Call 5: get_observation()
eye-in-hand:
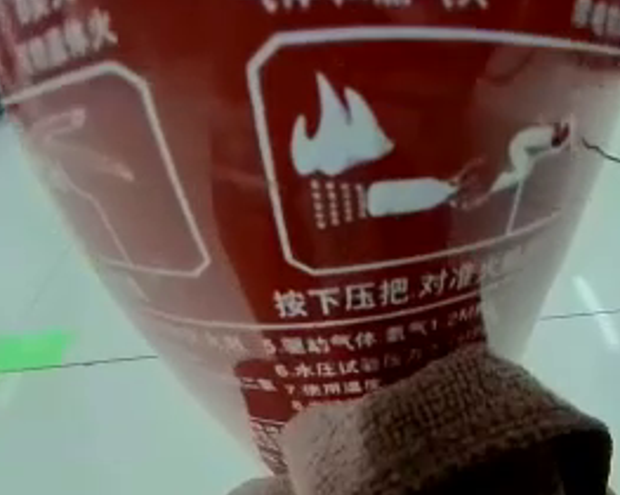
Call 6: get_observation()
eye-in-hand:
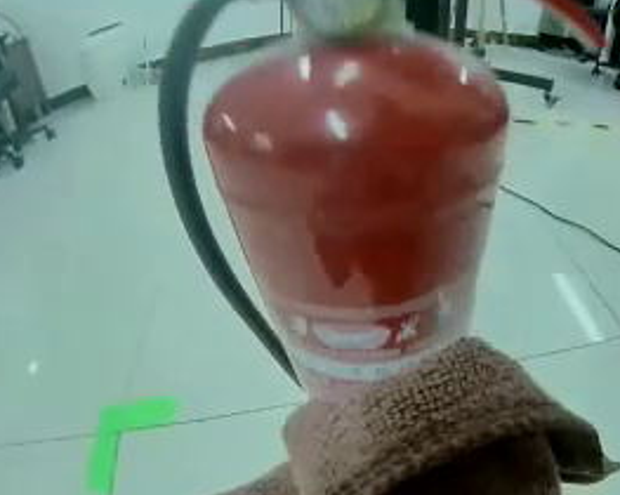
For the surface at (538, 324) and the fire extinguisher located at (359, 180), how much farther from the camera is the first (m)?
The surface at (538, 324) sits 0.347 meters further back.
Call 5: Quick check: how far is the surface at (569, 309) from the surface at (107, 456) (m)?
Looks like 0.395 meters.
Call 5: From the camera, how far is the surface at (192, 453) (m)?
It's about 0.220 meters away.
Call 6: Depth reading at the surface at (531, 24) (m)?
Close to 2.725 meters.
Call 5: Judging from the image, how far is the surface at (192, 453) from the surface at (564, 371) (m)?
Around 0.281 meters.
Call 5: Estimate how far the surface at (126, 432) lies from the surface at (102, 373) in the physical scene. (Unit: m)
The distance is about 0.069 meters.
